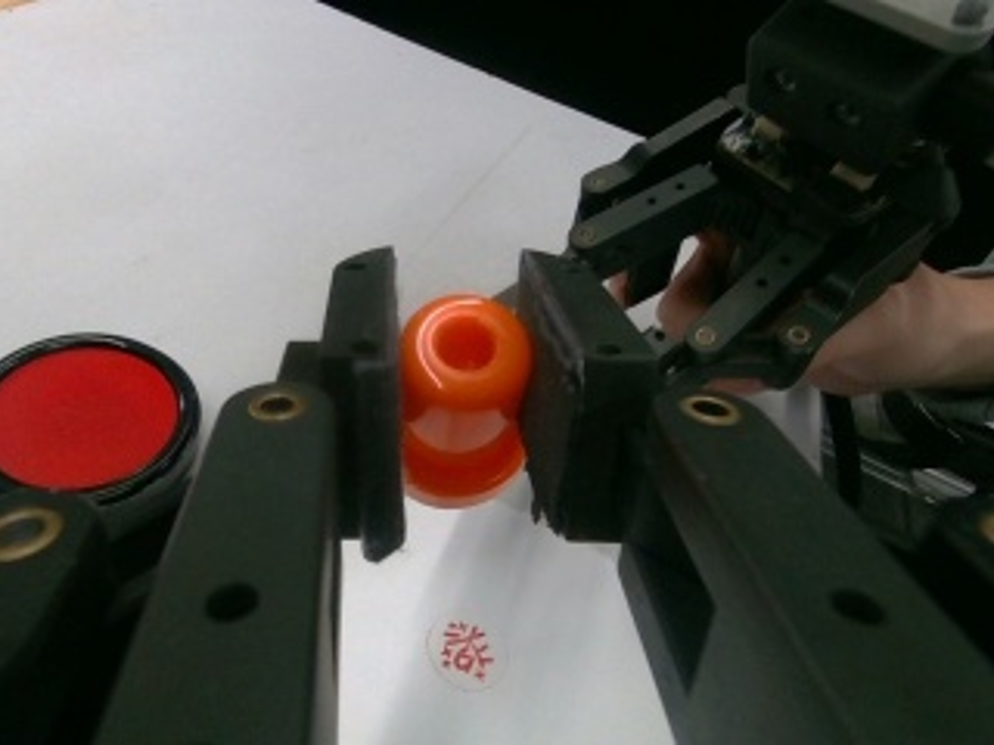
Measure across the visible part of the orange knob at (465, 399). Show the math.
True size: about 3.1 cm
Edges: (465, 296), (465, 504)
Apparent size = 504 - 296 = 208 px
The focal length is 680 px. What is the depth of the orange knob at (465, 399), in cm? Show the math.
Depth = focal length * true size / apparent size = 680 * 3.1 / 208 = 10.1 cm
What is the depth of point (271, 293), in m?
0.278
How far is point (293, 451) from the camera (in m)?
0.067
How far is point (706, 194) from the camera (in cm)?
19.8
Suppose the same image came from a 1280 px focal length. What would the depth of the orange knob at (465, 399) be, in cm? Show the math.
Depth = focal length * true size / apparent size = 1280 * 3.1 / 208 = 19.1 cm
